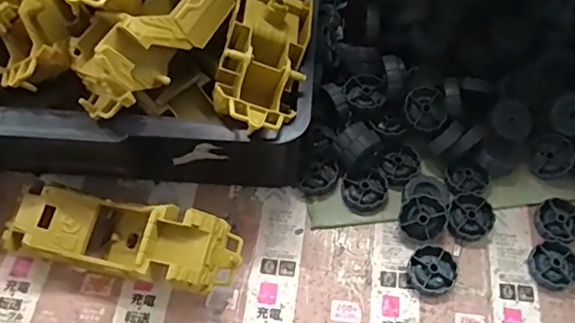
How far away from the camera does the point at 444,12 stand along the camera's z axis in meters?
0.469

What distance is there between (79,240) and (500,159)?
0.345 metres

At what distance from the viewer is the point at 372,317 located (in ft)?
1.280

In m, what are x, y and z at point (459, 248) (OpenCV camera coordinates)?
(0.142, 0.072, 0.420)

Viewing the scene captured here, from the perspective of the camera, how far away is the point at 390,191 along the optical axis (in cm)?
44.1

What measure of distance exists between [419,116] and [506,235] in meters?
0.125

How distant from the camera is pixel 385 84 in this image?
45.0 centimetres

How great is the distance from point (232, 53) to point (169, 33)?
0.139ft

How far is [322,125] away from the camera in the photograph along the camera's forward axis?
0.471 metres

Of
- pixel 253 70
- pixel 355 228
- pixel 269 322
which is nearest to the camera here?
pixel 253 70

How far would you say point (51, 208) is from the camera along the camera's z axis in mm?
386

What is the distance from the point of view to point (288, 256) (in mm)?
417

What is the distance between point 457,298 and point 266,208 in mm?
170

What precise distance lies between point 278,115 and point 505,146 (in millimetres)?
224

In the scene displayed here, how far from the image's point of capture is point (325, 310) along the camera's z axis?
0.393 m

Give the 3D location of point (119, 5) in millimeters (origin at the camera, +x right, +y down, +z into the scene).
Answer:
(-104, -97, 333)

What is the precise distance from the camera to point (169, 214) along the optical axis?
1.202ft

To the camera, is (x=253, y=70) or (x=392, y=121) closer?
(x=253, y=70)

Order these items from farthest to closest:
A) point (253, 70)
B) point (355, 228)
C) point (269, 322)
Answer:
1. point (355, 228)
2. point (269, 322)
3. point (253, 70)

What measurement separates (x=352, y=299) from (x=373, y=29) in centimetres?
23.7

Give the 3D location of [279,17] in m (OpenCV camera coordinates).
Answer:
(-0.005, -0.104, 0.376)

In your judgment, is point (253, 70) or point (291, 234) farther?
point (291, 234)

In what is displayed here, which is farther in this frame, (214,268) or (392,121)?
(392,121)
